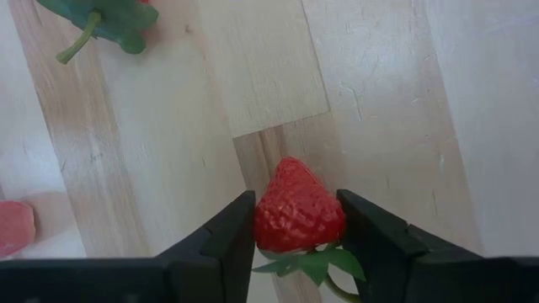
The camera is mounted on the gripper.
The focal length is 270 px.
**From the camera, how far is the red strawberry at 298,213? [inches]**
3.4 inches or so.

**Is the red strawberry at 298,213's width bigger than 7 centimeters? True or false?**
False

